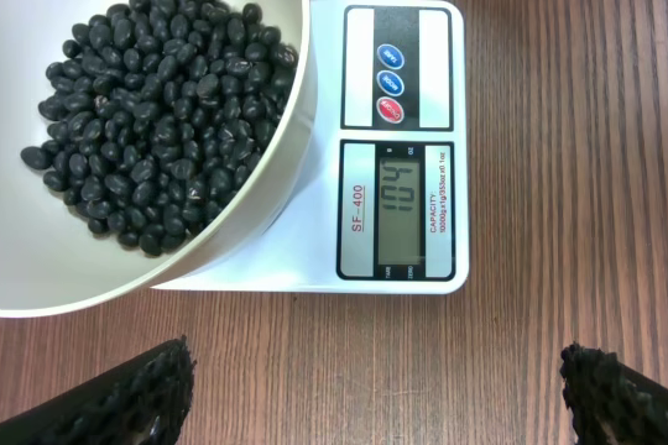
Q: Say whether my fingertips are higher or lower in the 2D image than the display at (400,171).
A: lower
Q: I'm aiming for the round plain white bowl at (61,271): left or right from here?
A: left
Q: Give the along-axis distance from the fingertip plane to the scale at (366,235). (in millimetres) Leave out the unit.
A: 99
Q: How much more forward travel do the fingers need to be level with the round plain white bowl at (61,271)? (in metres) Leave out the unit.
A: 0.061
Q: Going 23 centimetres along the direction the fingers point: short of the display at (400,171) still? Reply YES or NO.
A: NO
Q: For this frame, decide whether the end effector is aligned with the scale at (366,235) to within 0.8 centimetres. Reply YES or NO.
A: NO
